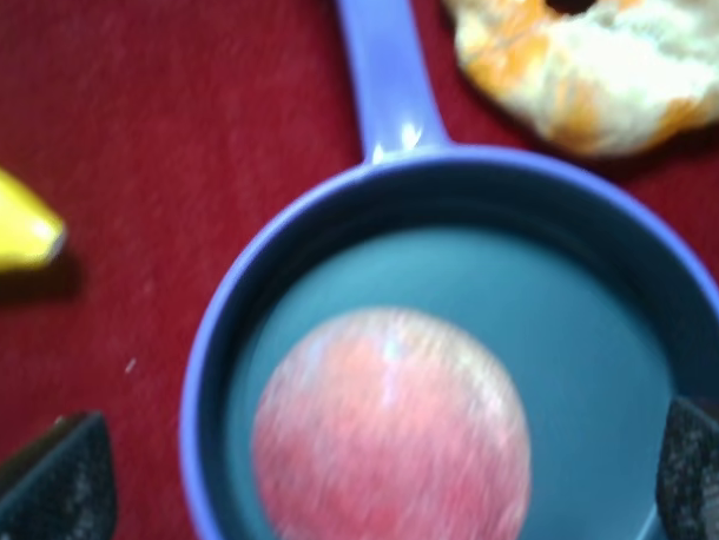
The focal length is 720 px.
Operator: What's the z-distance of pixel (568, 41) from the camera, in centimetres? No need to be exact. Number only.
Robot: 21
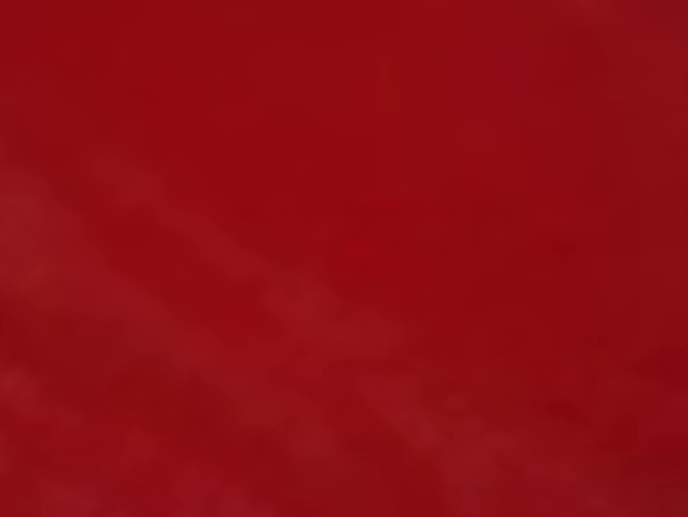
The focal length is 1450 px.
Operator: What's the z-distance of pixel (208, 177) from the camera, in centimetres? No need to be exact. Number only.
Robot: 37
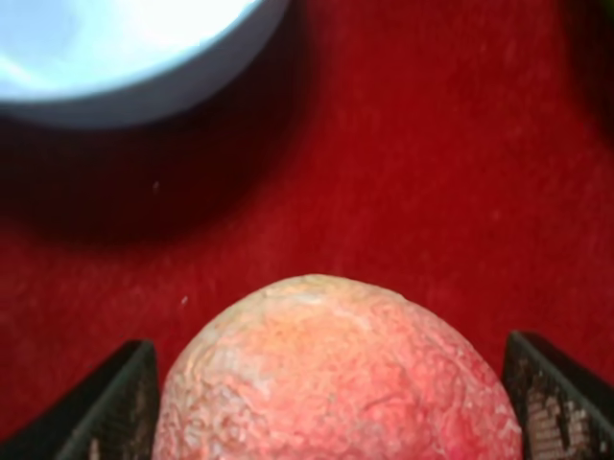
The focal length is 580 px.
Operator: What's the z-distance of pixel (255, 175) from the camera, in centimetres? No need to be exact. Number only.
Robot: 17
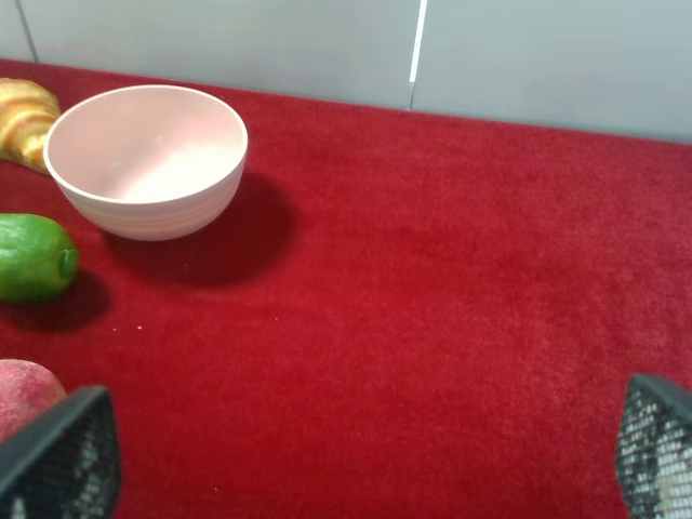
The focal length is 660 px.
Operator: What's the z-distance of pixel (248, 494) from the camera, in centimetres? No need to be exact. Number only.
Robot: 39
